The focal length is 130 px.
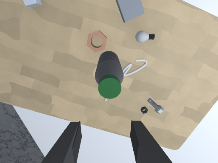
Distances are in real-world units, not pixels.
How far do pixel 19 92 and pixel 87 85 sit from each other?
0.177m

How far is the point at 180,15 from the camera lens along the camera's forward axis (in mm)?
271

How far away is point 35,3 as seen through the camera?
0.240m

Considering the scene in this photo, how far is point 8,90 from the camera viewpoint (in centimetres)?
33.3

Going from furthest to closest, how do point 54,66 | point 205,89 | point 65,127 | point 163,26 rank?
point 65,127 > point 205,89 > point 54,66 > point 163,26

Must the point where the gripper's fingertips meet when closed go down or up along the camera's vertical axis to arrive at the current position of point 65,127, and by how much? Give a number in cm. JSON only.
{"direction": "down", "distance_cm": 9.4}

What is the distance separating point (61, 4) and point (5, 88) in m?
0.249

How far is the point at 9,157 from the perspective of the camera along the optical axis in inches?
52.10

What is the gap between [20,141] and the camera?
1.241 metres

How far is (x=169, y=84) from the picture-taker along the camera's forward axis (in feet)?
1.087

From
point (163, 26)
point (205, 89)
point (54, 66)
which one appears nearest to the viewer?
point (163, 26)

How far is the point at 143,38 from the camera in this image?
0.266 meters

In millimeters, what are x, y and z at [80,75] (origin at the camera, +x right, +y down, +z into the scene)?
(-70, -15, 319)

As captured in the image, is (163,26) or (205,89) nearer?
(163,26)

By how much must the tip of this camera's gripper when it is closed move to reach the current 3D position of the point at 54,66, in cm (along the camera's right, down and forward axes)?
(-12.6, -7.5, 20.3)

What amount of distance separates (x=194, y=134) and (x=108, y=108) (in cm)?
27.7

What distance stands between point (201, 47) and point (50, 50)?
0.341 m

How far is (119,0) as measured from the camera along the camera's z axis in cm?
23.9

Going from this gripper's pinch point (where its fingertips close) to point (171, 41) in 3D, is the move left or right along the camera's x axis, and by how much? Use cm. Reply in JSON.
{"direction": "right", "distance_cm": 14.1}

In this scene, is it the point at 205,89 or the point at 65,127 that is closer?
the point at 205,89

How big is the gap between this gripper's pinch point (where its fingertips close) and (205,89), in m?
0.341

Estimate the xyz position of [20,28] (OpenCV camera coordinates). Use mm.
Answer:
(-188, -113, 277)

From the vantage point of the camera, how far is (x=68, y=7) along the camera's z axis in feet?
0.863

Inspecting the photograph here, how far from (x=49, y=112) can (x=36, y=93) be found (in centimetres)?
6.3

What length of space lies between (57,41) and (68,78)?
3.46 inches

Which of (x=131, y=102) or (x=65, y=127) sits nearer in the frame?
(x=131, y=102)

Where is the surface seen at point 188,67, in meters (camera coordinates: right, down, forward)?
(0.189, -0.033, 0.314)
